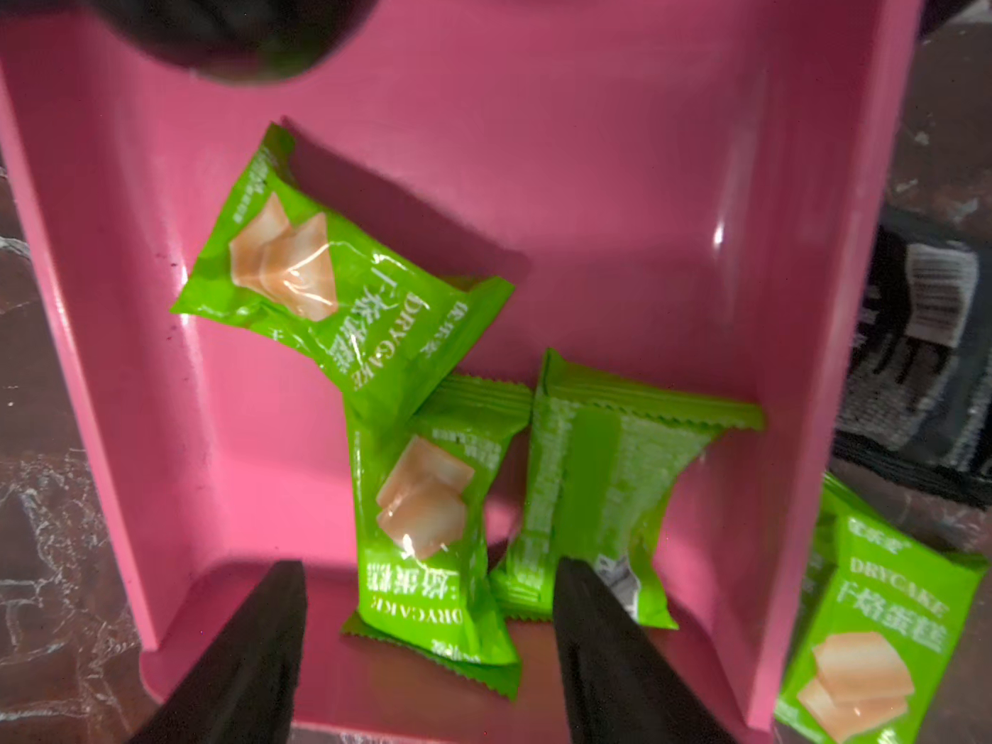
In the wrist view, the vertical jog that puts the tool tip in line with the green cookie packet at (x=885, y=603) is 52 mm down.
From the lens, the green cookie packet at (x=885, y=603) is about 146 mm away.
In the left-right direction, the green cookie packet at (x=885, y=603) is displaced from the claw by 140 mm to the right.
